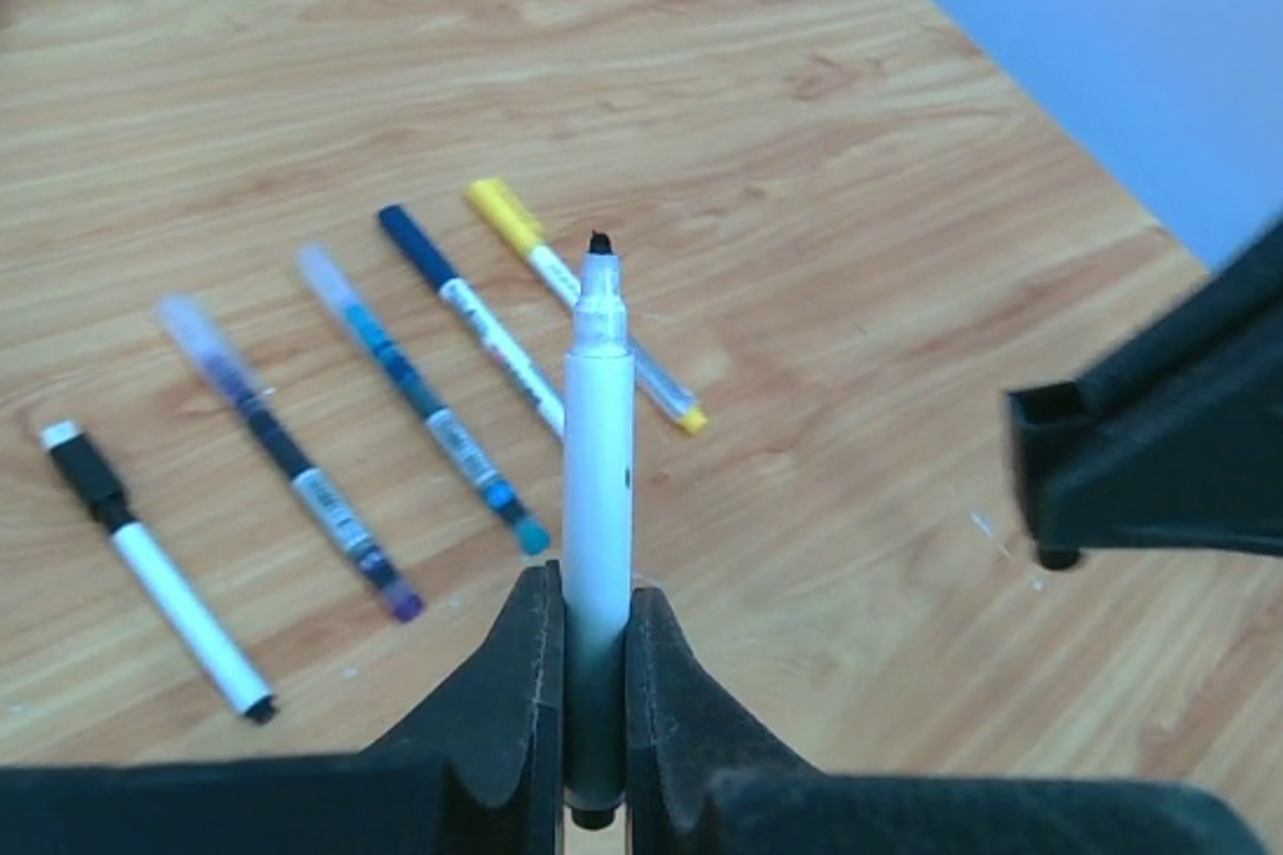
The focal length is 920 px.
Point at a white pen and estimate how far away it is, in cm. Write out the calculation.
Pixel: (71, 450)
Edge pixels: (52, 424), (265, 721)
Apparent span = sqrt((265 - 52)**2 + (721 - 424)**2) = 365 px
Real span ~ 11.1 cm
Distance = focal length * real span / apparent span = 920 * 11.1 / 365 = 28.0 cm
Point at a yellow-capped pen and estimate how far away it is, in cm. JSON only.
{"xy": [492, 200], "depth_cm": 37.7}
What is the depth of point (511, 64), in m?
0.441
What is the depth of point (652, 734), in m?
0.086
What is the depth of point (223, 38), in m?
0.391
